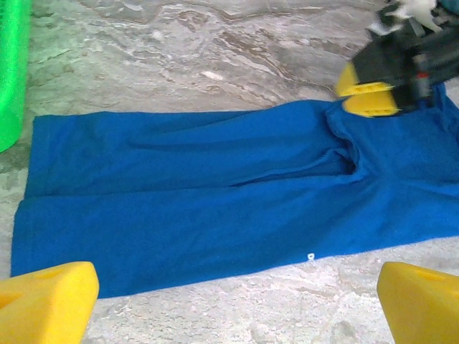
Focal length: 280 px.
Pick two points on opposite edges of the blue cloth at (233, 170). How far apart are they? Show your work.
Actual span ≈ 21.5 cm
Edge pixels: (229, 112), (241, 273)
Span in the image = sqrt((241 - 229)^2 + (273 - 112)^2) = 161 px
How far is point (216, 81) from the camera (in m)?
0.419
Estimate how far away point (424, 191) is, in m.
0.386
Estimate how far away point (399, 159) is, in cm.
41.4
